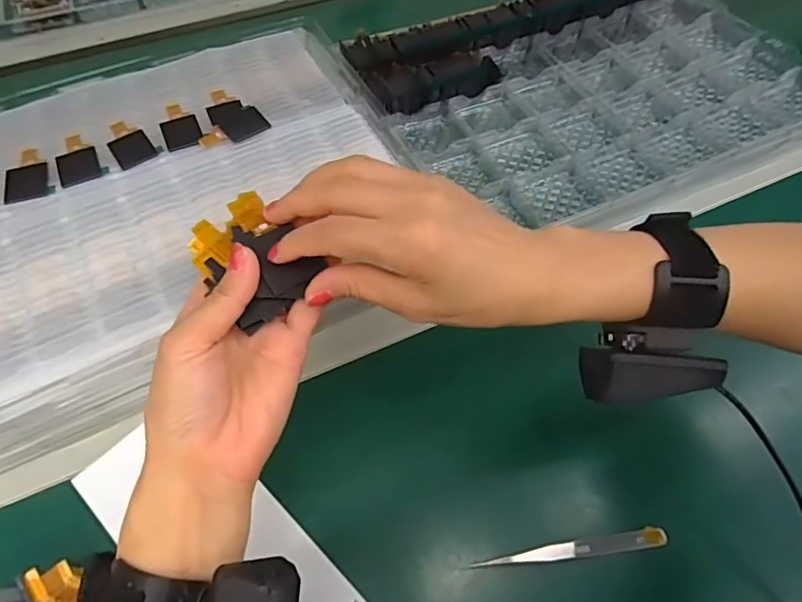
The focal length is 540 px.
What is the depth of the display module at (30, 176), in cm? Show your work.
Edge pixels: (27, 149), (27, 200)
True size ≈ 3.7 cm
Size in the image = 200 - 149 = 51 px
Distance = focal length * true size / size in the image = 540 * 3.7 / 51 = 39.2 cm
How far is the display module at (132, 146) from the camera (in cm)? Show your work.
Edge pixels: (115, 123), (141, 163)
True size ≈ 3.6 cm
Size in the image = sqrt((141 - 115)^2 + (163 - 123)^2) = 48 px
Distance = focal length * true size / size in the image = 540 * 3.6 / 48 = 40.5 cm
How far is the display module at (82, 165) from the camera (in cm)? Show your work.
Edge pixels: (69, 136), (83, 183)
True size ≈ 3.6 cm
Size in the image = sqrt((83 - 69)^2 + (183 - 136)^2) = 49 px
Distance = focal length * true size / size in the image = 540 * 3.6 / 49 = 39.7 cm
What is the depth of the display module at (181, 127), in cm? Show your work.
Edge pixels: (173, 104), (186, 148)
True size ≈ 3.5 cm
Size in the image = sqrt((186 - 173)^2 + (148 - 104)^2) = 46 px
Distance = focal length * true size / size in the image = 540 * 3.5 / 46 = 41.1 cm
